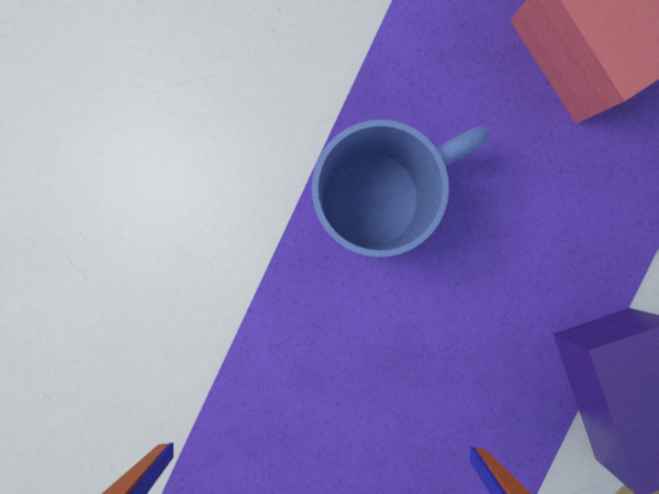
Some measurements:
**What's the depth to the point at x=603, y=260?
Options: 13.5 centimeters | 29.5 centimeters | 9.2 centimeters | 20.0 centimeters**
29.5 centimeters

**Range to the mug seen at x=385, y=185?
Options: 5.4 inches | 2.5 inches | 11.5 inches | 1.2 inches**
11.5 inches

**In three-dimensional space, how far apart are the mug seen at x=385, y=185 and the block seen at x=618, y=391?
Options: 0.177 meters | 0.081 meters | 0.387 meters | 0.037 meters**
0.177 meters

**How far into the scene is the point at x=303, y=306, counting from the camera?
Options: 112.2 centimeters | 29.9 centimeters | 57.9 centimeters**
29.9 centimeters

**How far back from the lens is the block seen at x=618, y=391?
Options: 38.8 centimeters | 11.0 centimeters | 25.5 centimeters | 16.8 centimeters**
25.5 centimeters

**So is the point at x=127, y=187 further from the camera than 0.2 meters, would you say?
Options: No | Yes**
Yes

